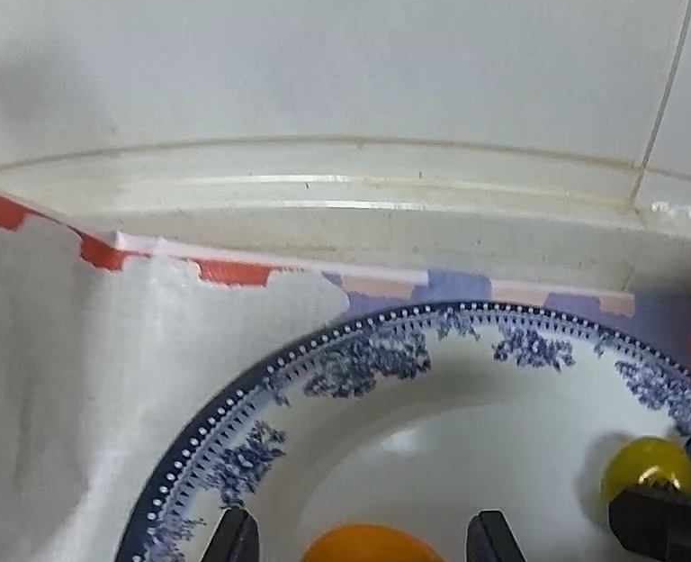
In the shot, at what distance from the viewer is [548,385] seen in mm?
177

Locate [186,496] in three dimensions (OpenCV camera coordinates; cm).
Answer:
(-4.5, 5.8, 14.0)

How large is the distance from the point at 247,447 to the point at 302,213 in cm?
8.5

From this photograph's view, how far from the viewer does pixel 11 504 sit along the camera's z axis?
0.416 ft

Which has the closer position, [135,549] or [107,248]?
[135,549]

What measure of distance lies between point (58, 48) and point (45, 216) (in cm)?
7.1

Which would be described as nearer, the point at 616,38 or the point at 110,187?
the point at 616,38

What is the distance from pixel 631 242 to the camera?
19.7cm

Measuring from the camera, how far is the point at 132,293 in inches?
7.00

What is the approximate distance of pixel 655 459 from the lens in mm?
132

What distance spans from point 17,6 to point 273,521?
0.194 m

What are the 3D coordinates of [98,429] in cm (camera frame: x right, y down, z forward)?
(-8.0, 4.5, 16.1)

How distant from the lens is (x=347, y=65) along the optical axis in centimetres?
17.6

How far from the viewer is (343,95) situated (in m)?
0.184

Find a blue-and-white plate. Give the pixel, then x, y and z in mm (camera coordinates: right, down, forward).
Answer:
(226, 457), at (-35, 50, 151)

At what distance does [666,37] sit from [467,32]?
7.1cm

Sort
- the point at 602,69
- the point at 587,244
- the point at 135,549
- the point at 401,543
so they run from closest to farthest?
the point at 401,543
the point at 135,549
the point at 602,69
the point at 587,244

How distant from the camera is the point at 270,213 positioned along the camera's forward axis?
19.8 cm
